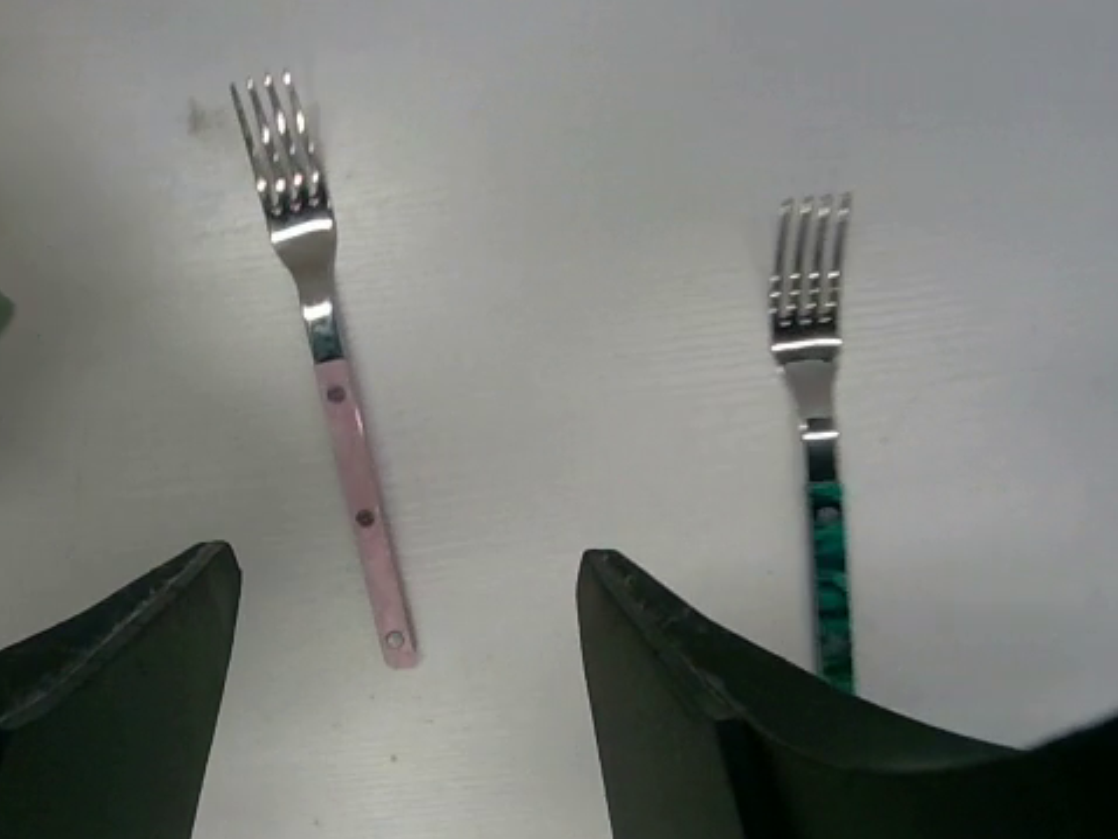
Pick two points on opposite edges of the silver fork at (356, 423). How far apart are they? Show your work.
Actual span: about 21.9 cm
Opposite edges: (263, 78), (418, 654)
Apparent span = sqrt((418 - 263)^2 + (654 - 78)^2) = 596 px
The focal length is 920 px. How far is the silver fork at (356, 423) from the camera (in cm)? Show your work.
Depth = focal length * actual span / apparent span = 920 * 21.9 / 596 = 33.8 cm
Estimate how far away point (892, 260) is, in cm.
32.2
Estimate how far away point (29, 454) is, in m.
0.346
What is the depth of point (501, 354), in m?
0.332
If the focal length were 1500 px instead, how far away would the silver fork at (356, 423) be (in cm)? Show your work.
Depth = focal length * actual span / apparent span = 1500 * 21.9 / 596 = 55.1 cm
